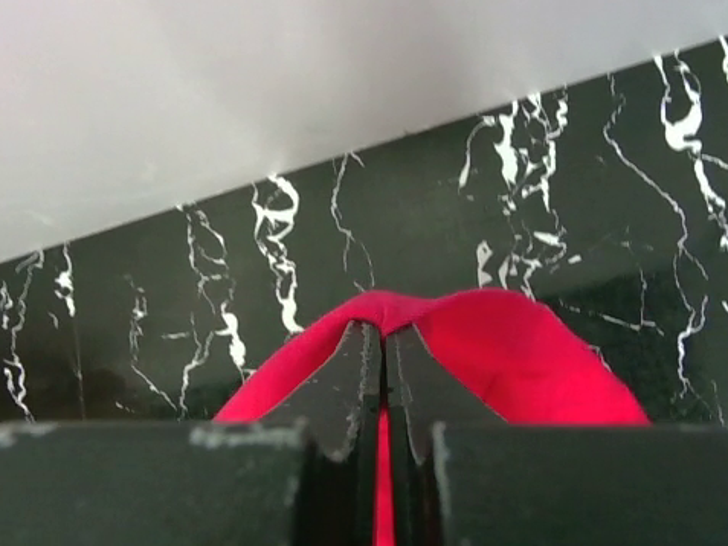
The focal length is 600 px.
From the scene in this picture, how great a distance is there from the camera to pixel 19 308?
35.6cm

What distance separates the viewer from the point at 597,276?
0.29 m

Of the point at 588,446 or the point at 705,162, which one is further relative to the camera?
the point at 705,162

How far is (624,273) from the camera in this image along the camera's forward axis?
283 millimetres

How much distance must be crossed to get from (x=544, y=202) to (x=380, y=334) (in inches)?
7.93

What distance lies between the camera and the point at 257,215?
13.11 inches

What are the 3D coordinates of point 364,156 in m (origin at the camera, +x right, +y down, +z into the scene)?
(0.000, -0.064, 0.325)

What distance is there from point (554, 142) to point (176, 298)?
22.0 cm

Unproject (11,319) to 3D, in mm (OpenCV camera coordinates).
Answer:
(-205, 27, 356)

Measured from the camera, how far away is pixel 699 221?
0.28 meters

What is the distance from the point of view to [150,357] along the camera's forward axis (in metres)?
0.33

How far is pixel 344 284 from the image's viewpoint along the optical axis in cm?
31.4

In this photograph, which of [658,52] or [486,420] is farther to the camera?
[658,52]

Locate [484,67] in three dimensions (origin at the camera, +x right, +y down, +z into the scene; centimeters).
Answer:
(5.6, -9.6, 27.2)

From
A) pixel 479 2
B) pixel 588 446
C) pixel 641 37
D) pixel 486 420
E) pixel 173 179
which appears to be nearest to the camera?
pixel 588 446

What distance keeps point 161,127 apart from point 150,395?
14.8cm

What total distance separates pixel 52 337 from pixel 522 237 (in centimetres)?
26.7

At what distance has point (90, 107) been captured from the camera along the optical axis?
23.4cm

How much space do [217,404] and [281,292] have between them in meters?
0.07

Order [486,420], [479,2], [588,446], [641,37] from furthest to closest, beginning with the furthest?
[641,37]
[479,2]
[486,420]
[588,446]

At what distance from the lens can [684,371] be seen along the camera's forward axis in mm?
270

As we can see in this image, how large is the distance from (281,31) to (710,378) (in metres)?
0.24
